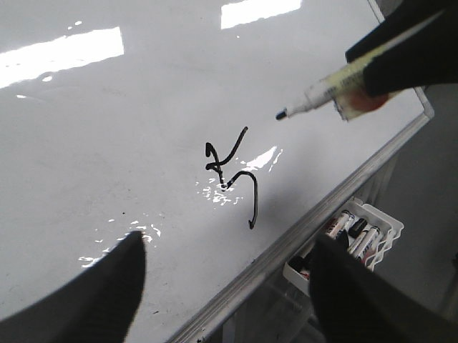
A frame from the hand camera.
the marker @ 347,78 left-right offset relative to the gripper (centimetres; use signs: + is right): 8
wrist-cam vertical offset from the tool axis to the marker @ 347,78 (centimetres; use signs: + is up): 4
measured depth of the marker @ 347,78 (centimetres): 23
